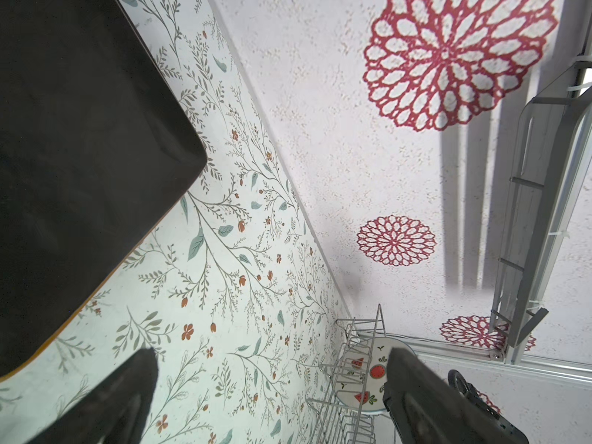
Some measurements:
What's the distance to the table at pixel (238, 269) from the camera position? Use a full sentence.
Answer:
Along the camera's viewing axis, the table at pixel (238, 269) is 35.1 cm out.
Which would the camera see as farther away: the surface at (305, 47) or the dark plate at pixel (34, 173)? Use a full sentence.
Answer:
Out of the surface at (305, 47) and the dark plate at pixel (34, 173), the one further from the camera is the surface at (305, 47).
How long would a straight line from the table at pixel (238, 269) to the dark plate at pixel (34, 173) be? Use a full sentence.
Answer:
The table at pixel (238, 269) and the dark plate at pixel (34, 173) are 24.8 cm apart.
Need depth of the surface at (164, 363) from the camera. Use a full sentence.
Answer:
Seen from the camera, the surface at (164, 363) lies at a depth of 24.1 cm.
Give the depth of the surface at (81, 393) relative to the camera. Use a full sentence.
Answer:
The range from the camera to the surface at (81, 393) is 17.8 cm.
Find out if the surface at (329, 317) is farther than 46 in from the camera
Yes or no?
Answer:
no
